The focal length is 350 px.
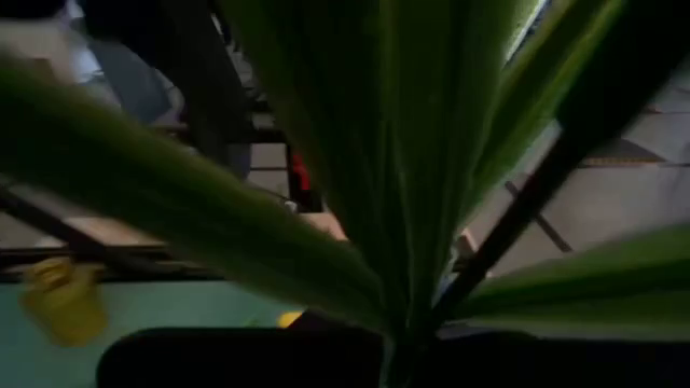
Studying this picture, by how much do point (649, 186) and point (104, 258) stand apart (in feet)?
10.548

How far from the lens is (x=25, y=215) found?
17.67 inches

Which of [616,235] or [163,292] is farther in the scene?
[616,235]

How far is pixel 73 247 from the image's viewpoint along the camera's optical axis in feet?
1.520

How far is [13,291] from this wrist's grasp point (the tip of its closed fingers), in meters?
0.623

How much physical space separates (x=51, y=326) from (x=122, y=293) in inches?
3.72

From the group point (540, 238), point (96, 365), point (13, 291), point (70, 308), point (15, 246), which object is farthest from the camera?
point (540, 238)

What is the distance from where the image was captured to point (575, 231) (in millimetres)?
2043

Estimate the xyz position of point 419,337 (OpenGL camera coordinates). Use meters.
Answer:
(0.016, -0.032, -0.078)

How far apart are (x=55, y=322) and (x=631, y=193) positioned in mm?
3075

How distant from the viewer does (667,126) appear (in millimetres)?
3480

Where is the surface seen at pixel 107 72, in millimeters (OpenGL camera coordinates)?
(-840, 431, -1209)

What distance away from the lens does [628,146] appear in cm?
309.4

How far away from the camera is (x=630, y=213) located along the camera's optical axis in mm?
2200

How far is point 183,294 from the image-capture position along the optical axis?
487 mm

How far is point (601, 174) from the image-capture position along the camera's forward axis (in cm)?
265.1

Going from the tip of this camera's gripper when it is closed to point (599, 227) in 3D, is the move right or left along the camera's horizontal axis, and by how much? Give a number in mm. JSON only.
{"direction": "right", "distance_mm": 1498}

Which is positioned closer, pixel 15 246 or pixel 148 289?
pixel 148 289

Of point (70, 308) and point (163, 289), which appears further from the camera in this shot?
point (163, 289)

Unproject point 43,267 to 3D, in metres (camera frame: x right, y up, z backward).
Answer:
(-0.353, -0.083, -0.402)

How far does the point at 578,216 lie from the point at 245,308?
232.6 cm

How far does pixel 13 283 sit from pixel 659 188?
335.3 centimetres

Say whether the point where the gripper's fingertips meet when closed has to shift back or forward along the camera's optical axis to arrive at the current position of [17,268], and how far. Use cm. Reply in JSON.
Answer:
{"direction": "forward", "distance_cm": 40.9}

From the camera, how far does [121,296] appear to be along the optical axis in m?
0.483

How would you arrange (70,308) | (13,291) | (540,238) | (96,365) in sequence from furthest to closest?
(540,238), (13,291), (70,308), (96,365)

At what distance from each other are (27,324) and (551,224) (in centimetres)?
232.4

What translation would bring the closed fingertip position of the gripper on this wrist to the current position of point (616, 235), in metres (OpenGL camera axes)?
(1.549, -0.210, -1.907)
